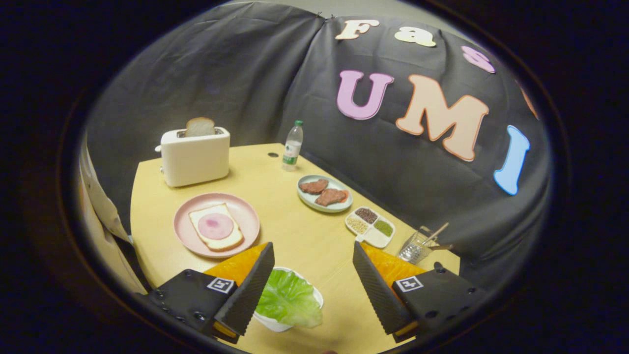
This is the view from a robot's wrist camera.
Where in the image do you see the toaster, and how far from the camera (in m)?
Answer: (195, 156), 0.352 m
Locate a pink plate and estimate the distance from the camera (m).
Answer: (248, 216), 0.367 m
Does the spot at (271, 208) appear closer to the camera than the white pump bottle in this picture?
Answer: There isn't a white pump bottle in this view.
